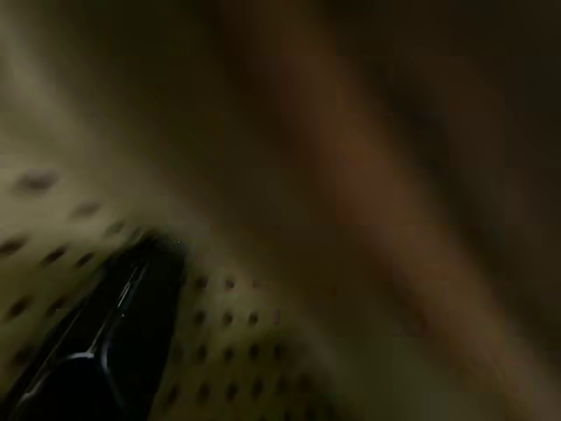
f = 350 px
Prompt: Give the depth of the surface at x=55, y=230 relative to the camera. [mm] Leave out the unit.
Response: 75

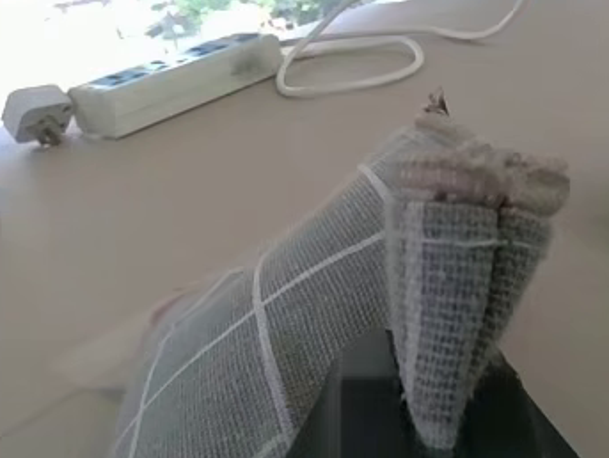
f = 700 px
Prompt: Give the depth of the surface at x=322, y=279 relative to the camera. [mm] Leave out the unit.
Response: 123

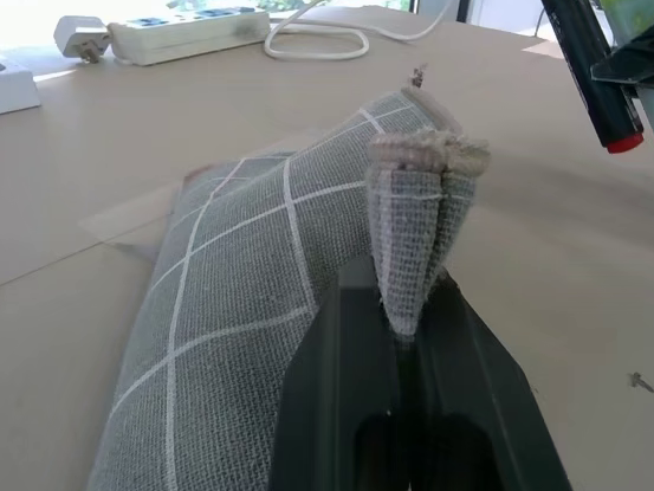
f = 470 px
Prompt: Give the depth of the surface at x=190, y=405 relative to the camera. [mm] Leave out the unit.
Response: 96

